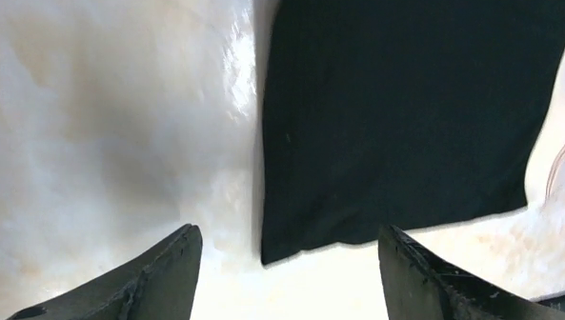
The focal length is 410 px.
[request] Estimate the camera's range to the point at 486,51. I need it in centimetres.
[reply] Roughly 19.9 centimetres.
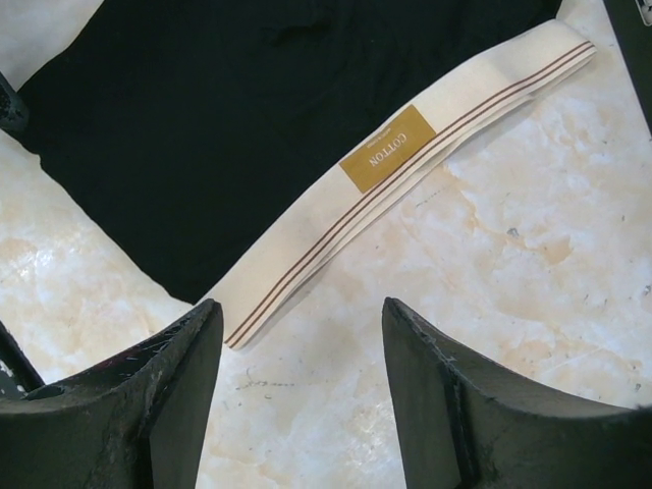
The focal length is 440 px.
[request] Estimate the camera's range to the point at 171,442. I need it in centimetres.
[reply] Roughly 9.4 centimetres.
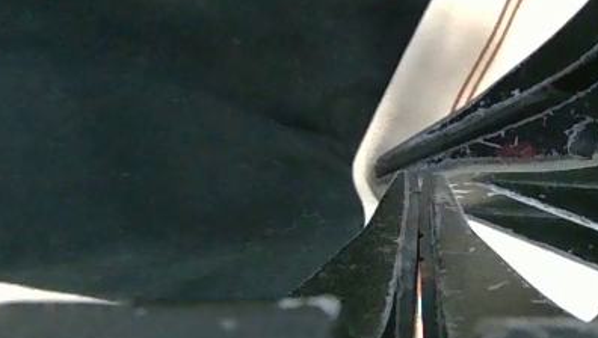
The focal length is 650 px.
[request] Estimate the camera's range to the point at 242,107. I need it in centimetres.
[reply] Roughly 18.2 centimetres.
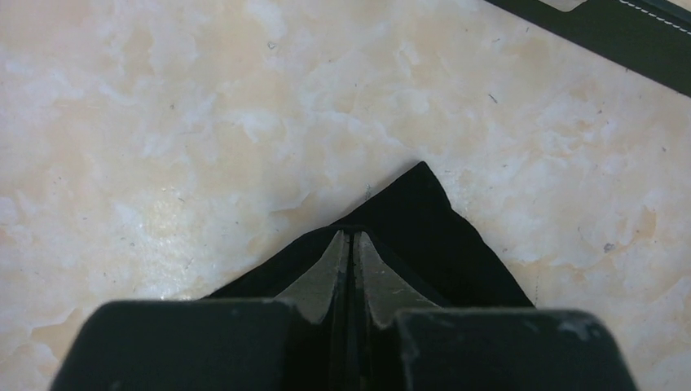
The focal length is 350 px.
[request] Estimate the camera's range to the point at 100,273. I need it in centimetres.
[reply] Roughly 19.8 centimetres.
